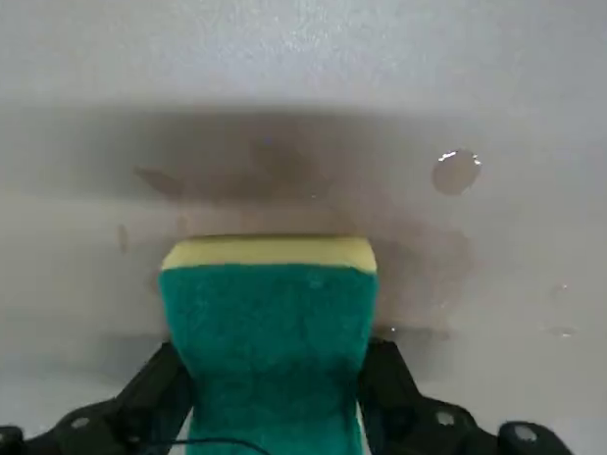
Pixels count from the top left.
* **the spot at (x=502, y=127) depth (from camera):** 13 cm
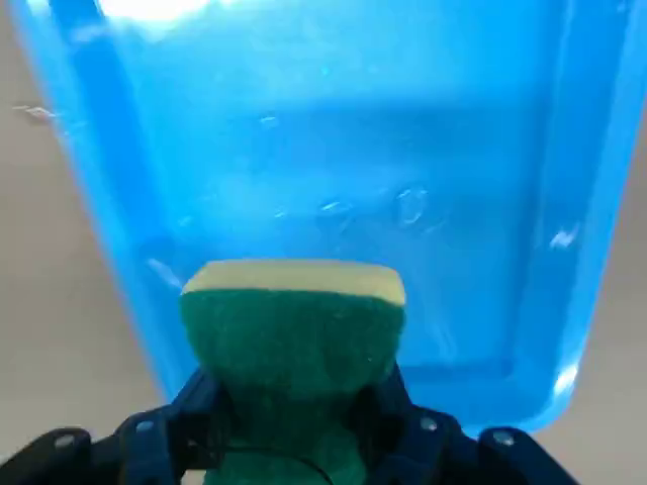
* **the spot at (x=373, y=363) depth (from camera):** 11 cm
